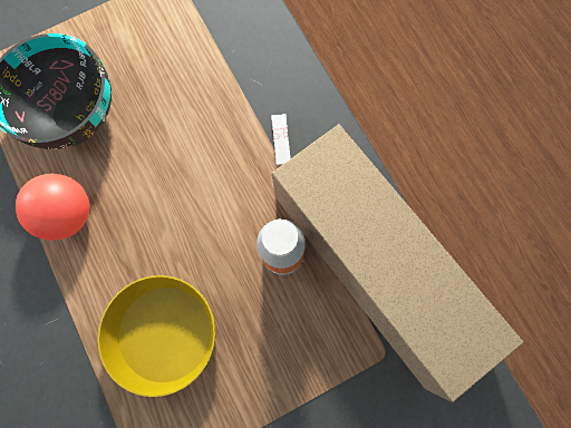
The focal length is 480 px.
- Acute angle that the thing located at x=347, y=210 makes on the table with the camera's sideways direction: 53 deg
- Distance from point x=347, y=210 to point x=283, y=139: 5.2 inches
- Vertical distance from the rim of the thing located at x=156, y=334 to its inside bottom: 1.2 inches
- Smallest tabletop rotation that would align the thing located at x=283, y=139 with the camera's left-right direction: 84 deg
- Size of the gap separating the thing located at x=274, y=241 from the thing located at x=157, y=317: 2.6 inches
